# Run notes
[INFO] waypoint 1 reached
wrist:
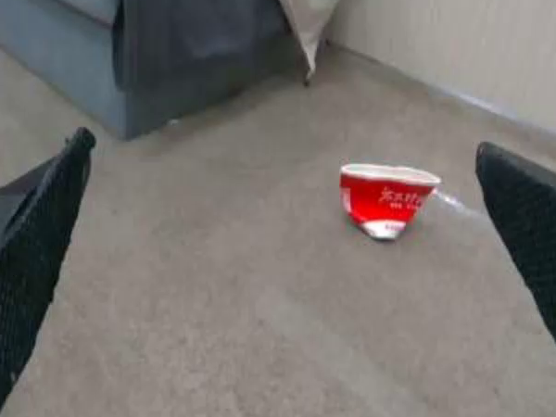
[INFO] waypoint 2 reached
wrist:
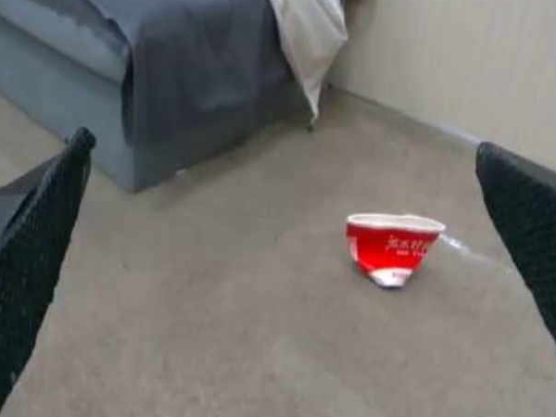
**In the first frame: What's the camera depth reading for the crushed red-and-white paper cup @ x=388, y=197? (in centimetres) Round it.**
It's 73 cm away.

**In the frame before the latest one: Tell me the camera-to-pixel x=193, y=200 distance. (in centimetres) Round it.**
The depth is 75 cm.

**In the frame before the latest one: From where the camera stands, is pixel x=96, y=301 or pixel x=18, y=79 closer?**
The closer one is pixel x=96, y=301.

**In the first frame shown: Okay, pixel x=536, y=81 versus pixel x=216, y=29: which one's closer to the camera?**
Pixel x=216, y=29 is closer to the camera.

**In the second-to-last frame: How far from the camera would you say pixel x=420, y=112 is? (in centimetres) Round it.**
Close to 111 cm.

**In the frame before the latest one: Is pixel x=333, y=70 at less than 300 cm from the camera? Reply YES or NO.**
YES

